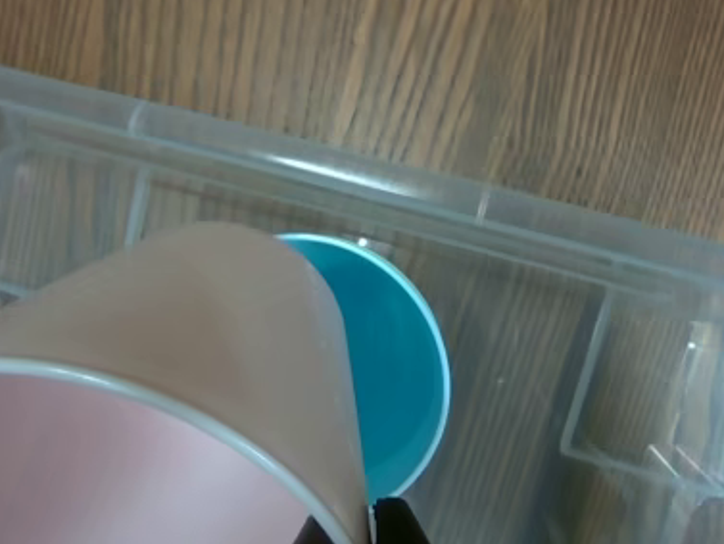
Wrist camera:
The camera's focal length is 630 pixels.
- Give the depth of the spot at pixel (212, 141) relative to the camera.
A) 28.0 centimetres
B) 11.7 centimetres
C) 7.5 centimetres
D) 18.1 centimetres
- A) 28.0 centimetres
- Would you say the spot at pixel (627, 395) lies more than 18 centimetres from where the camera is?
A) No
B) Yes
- B) Yes
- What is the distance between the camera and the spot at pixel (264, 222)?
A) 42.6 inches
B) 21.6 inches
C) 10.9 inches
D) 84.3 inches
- C) 10.9 inches
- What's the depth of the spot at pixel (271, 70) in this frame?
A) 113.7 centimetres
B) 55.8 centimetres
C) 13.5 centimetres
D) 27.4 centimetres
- D) 27.4 centimetres
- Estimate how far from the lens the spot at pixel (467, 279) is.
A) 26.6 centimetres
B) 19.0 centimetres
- A) 26.6 centimetres
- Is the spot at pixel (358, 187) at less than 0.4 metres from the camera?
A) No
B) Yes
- B) Yes
